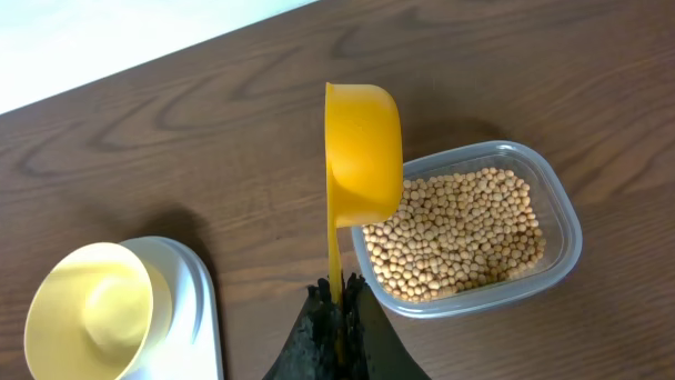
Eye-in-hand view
- need distance pixel (370, 215) to pixel (311, 325)
(in centimeters) Return JSON.
- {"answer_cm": 4.4}
- Work out how much farther pixel (370, 215) lies from the camera than pixel (311, 325) does. (in centimeters) Return JSON.
- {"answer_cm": 3.5}
- Find the distance between pixel (512, 131) and pixel (108, 240). (in centimeters) Return JSON.
- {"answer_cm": 45.6}
- Need depth of pixel (184, 362) from the camera. (in centimeters) Return JSON.
- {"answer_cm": 32.0}
- distance camera pixel (512, 131)
(in centimeters) Return JSON.
- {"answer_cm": 36.7}
